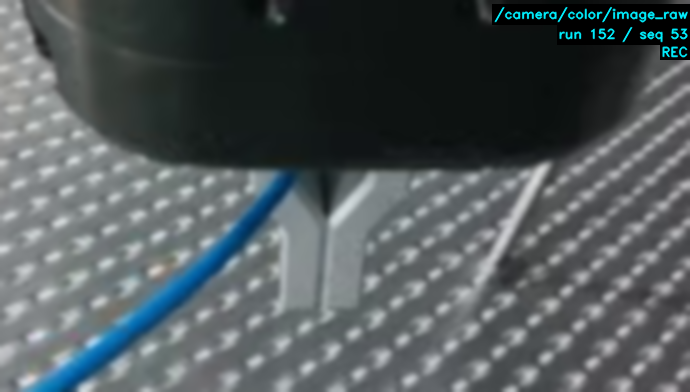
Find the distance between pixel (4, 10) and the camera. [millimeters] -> 479
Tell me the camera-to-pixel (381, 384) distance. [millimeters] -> 355
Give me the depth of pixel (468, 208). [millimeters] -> 453
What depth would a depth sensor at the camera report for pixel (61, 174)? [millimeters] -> 397
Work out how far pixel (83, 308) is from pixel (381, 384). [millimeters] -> 114
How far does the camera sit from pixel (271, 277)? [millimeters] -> 382
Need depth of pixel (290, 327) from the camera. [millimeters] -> 365
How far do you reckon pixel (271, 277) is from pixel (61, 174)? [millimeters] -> 101
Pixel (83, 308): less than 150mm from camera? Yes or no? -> no
